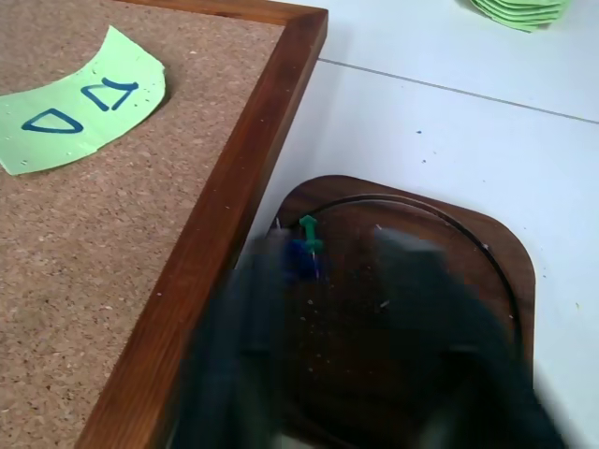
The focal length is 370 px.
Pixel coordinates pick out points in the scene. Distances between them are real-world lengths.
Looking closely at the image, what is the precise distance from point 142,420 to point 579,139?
0.21 meters

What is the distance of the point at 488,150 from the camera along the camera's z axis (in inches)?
6.67

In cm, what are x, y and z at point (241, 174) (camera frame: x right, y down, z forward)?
(-1.9, -1.8, 13.6)

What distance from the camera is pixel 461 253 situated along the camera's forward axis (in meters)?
0.13

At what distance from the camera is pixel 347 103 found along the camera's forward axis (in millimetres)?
183

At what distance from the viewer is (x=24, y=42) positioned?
0.600 feet

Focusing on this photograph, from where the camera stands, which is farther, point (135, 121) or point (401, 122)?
point (401, 122)

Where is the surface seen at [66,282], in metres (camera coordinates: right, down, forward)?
(-0.071, 0.018, 0.114)

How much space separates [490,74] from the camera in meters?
0.20

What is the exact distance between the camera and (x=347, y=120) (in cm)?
17.7

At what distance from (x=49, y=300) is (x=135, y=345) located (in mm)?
33

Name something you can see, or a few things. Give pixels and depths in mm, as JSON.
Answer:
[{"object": "dark reddish-brown tray", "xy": [427, 201], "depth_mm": 144}]

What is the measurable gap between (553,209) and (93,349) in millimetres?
177

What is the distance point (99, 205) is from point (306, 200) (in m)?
0.07

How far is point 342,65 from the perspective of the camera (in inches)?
7.84

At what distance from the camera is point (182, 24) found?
7.54 inches

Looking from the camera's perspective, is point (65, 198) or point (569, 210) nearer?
point (65, 198)

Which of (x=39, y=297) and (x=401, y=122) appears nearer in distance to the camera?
(x=39, y=297)
